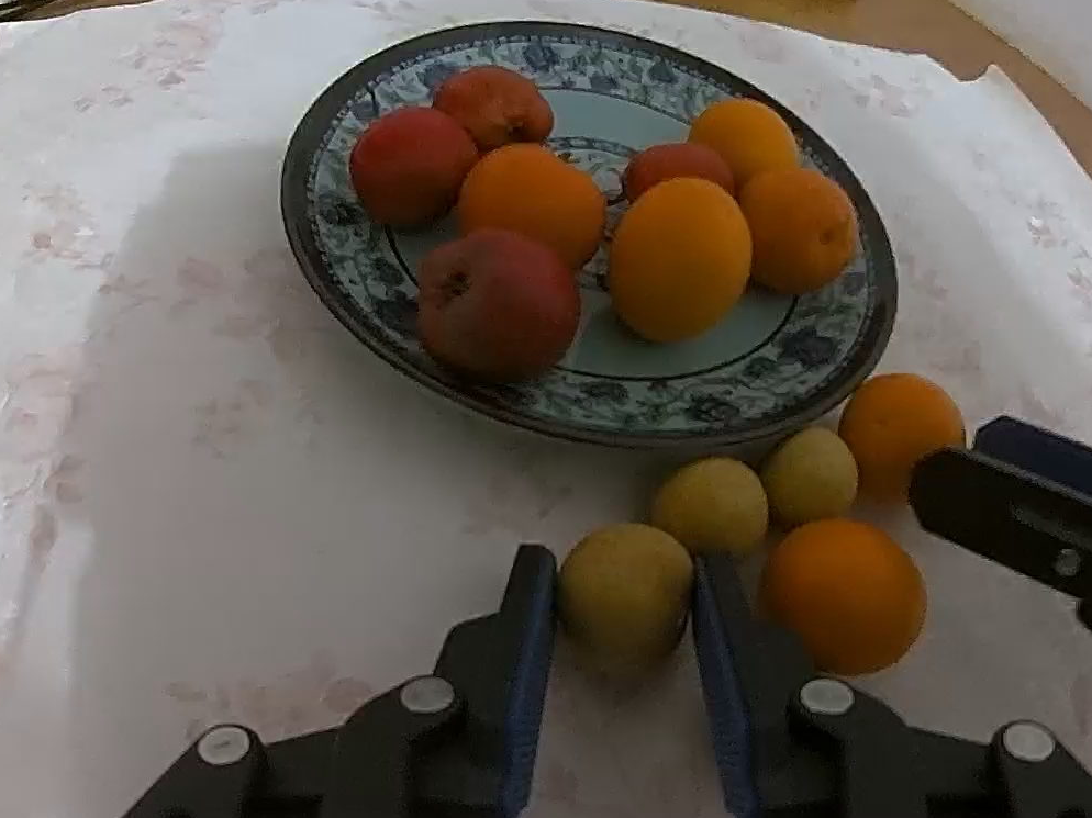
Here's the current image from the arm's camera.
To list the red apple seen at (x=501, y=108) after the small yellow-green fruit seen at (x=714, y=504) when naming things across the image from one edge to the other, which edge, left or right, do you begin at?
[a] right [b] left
[a] right
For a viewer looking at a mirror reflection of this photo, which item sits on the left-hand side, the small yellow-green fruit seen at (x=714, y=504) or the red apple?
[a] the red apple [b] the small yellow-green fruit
[b] the small yellow-green fruit
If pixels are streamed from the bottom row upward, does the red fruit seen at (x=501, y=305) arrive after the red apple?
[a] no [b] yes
[a] no
